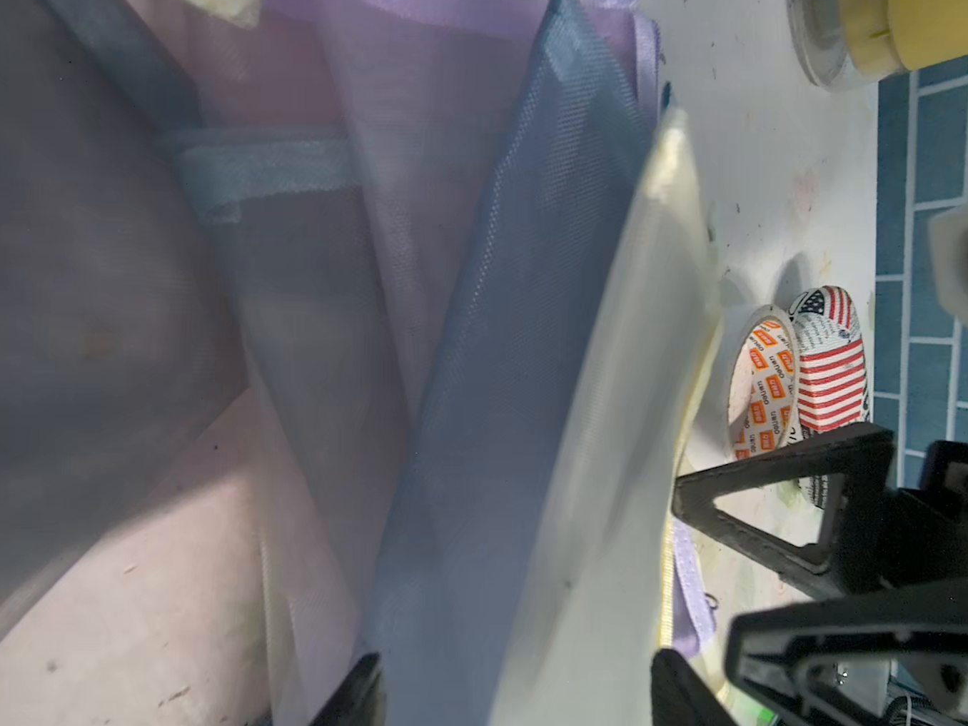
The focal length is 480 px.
* **end effector to the tape roll at <742, 421> axial:** 18.1 cm
* **the tape roll at <742, 421> side-to-side offset:** Right 13.1 cm
